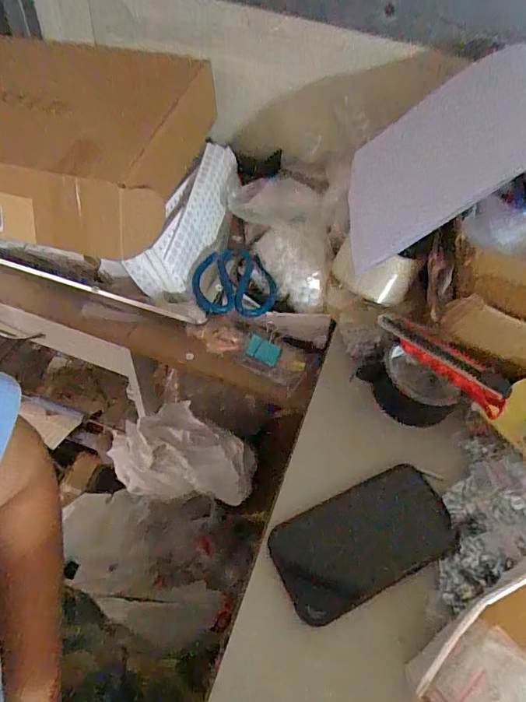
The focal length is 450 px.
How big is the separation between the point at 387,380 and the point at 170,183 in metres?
0.38

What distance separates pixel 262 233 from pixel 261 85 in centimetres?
19.7

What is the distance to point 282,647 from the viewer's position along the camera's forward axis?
34.8 centimetres

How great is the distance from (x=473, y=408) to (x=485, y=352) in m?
0.06

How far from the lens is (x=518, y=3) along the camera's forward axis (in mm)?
484

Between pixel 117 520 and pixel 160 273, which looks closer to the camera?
pixel 160 273

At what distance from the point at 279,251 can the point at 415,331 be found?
204 mm

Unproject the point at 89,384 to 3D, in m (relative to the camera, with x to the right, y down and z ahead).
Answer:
(-0.410, 0.078, 1.065)

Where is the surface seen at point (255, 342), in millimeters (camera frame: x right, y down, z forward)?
(-10, -12, 579)

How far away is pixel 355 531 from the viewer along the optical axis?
0.39 m

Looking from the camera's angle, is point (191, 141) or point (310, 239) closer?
point (310, 239)

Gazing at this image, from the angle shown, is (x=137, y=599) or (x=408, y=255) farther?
(x=137, y=599)

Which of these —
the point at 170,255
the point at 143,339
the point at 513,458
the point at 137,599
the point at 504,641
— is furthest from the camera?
the point at 137,599

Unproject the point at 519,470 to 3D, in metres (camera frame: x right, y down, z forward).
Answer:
(0.242, 0.113, 0.424)

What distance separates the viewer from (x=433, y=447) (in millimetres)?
479

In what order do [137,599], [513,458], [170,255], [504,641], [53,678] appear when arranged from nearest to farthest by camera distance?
[504,641] → [53,678] → [513,458] → [170,255] → [137,599]

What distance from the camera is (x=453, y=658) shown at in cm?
33.0

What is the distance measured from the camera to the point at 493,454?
1.471 ft

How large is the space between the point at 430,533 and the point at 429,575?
1.37 inches

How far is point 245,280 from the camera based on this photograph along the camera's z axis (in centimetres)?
60.3

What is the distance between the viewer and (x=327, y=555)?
0.38 metres

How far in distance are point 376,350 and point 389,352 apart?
0.01m

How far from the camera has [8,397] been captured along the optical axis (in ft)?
1.02
